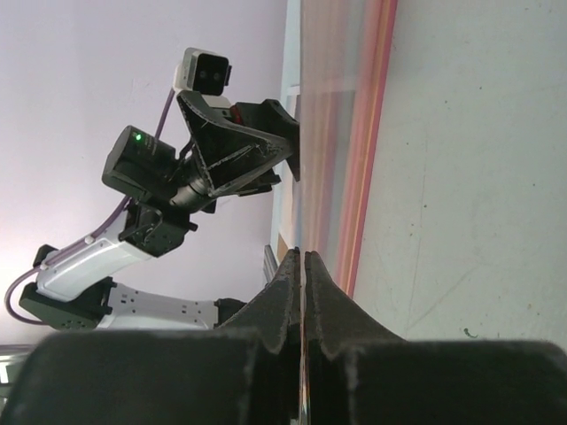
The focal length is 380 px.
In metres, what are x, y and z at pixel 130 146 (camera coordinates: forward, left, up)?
(0.387, 0.151, 0.065)

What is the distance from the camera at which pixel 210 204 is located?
0.474m

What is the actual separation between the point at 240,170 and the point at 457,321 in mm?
205

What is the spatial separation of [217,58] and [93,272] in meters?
0.323

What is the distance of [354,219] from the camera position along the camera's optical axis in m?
0.388

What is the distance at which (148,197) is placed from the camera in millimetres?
428

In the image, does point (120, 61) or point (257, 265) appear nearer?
point (120, 61)

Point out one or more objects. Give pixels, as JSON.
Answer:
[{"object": "thin see-through sheet", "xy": [306, 133]}]

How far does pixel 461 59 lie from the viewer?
0.764 feet

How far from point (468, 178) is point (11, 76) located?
3.204 feet

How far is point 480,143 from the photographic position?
214 mm

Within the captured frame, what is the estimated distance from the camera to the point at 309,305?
3.54 inches

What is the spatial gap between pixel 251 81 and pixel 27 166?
55.4cm

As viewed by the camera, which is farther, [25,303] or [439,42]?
[25,303]

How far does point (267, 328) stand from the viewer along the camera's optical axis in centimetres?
7.6

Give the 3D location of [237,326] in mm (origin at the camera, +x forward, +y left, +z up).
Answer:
(77, 9, -23)

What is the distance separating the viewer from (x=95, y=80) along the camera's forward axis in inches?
34.58

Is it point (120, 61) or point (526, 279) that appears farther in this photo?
point (120, 61)
